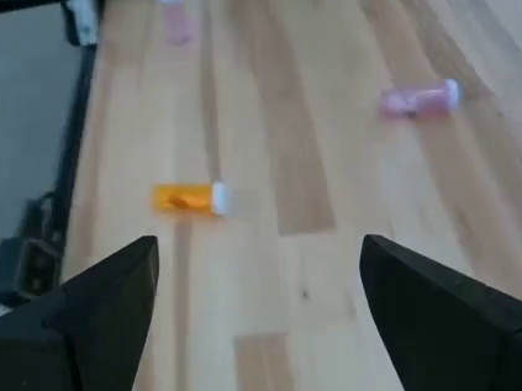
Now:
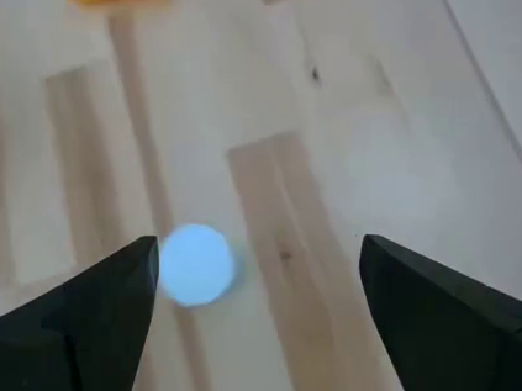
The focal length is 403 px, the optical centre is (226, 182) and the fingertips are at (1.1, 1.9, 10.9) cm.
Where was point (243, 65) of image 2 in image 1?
[257, 277]
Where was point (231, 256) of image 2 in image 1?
out of view
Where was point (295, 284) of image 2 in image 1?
out of view
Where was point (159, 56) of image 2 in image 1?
[203, 258]
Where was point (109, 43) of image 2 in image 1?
[173, 240]
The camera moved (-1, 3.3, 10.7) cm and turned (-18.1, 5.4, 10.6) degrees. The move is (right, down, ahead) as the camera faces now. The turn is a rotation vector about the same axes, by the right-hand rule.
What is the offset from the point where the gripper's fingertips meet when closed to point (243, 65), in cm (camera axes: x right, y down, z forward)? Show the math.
In image 1: (257, 277)
Lens distortion: small
With the camera's turn undone = (257, 277) rotated by (18.1, -5.4, -10.6) degrees = (223, 145)
Parallax in y = 145 - 65 = 80 px
Pixels from centre = 145 - 182 = -37 px
Depth = (focal length * move down - pixels from centre * move ahead) / parallax = (403 * 3.3 - (-37) * 10.7) / 80 = (1329.9 - (-395.9)) / 80 = 1725.8 / 80 = 21.6 cm
Right of the camera = (x - centre x) * depth / focal length = (243 - 226) * 21.6 / 403 = 0.9 cm
Down from the camera = (y - centre y) * depth / focal length = (65 - 182) * 21.6 / 403 = -6.3 cm
From the fingertips = (right, down, depth) - fingertips = (0.9, -6.3, 21.6) - (1.1, 1.9, 10.9) = (-0.2, -8.2, 10.7) cm
If I closed now, would that point be between the fingertips? no
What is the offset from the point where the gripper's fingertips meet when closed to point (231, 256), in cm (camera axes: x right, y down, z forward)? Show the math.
In image 1: out of view, so can't triangulate
Estimated depth ≈ 13.6 cm
Right of the camera = (x - centre x) * depth / focal length = (231 - 226) * 13.6 / 403 = 0.2 cm
Down from the camera = (y - centre y) * depth / focal length = (256 - 182) * 13.6 / 403 = 2.5 cm
From the fingertips = (right, down, depth) - fingertips = (0.2, 2.5, 13.6) - (1.1, 1.9, 10.9) = (-0.9, 0.6, 2.7) cm
If I closed now, would that point be between the fingertips? no
